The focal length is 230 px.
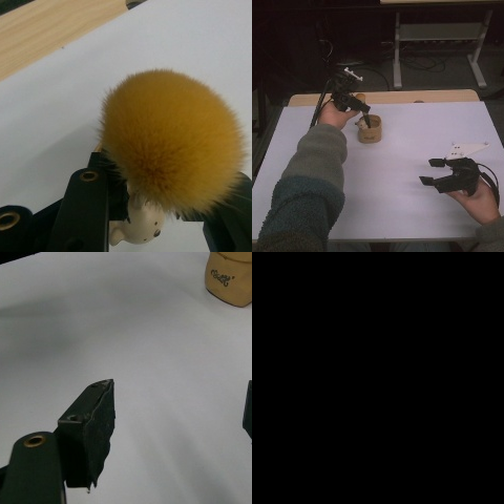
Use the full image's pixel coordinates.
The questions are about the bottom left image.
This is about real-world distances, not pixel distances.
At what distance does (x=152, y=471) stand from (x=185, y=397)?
74mm

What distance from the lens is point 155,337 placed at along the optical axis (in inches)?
10.74

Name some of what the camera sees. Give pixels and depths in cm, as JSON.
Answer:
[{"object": "tan cup", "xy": [242, 276], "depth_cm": 24.5}]

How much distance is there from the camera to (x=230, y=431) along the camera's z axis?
0.182 m

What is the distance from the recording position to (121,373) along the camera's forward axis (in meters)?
0.249

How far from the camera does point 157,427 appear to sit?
0.657ft

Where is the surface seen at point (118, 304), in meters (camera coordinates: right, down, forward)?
(-0.010, -0.105, 0.331)

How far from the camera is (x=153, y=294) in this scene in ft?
1.084

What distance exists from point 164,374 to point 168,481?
105mm

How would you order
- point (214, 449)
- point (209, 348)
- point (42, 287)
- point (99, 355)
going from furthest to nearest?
1. point (42, 287)
2. point (99, 355)
3. point (209, 348)
4. point (214, 449)

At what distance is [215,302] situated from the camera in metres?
0.290

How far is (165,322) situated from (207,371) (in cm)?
9.3

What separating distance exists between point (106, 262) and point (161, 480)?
0.387 metres

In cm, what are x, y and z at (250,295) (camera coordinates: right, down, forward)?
(15.2, -10.1, 26.1)

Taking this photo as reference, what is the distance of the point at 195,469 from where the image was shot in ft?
0.561

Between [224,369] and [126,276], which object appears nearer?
[224,369]

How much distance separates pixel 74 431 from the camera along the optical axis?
7.1 centimetres

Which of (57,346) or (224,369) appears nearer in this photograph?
(224,369)
